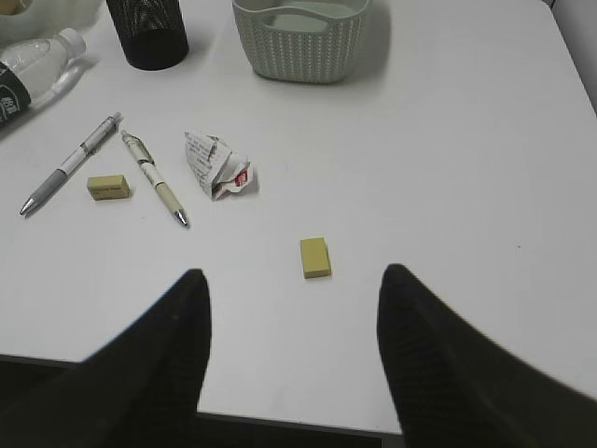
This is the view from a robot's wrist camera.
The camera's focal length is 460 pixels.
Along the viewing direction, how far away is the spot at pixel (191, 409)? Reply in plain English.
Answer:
Relative to the camera, the spot at pixel (191, 409) sits at a depth of 103 millimeters.
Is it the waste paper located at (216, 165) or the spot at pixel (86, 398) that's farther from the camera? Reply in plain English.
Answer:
Between the waste paper located at (216, 165) and the spot at pixel (86, 398), the object deeper in the scene is the waste paper located at (216, 165).
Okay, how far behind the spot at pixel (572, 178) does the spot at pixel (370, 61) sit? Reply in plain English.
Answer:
With the spot at pixel (572, 178) set to zero depth, the spot at pixel (370, 61) sits at 121 millimeters.
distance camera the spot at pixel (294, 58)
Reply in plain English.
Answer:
The spot at pixel (294, 58) sits 498 millimeters from the camera.
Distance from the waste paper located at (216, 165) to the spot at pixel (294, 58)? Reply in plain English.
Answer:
The spot at pixel (294, 58) and the waste paper located at (216, 165) are 162 millimeters apart.
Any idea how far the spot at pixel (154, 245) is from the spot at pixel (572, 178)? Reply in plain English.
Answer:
The segment joining the spot at pixel (154, 245) and the spot at pixel (572, 178) has a length of 389 millimeters.
